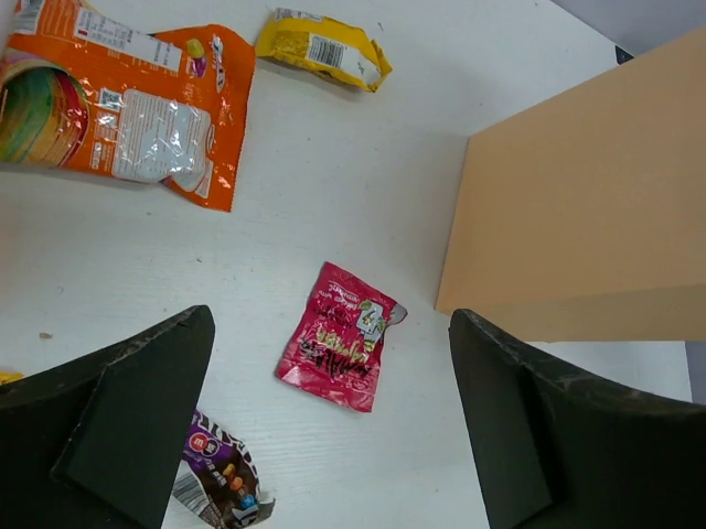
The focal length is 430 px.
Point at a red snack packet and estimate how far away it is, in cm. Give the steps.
Location: (332, 358)
Edge pixels: (321, 396), (368, 286)
Size in the image = √((368 - 321)² + (396 - 286)²) = 120 px
True size ≈ 10.1 cm
Distance from the camera = focal length × true size / size in the image = 430 × 10.1 / 120 = 36.2 cm
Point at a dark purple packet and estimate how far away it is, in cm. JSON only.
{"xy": [216, 484], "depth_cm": 28.6}
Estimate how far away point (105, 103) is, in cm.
26.8
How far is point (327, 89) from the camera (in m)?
0.40
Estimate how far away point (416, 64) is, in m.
0.47
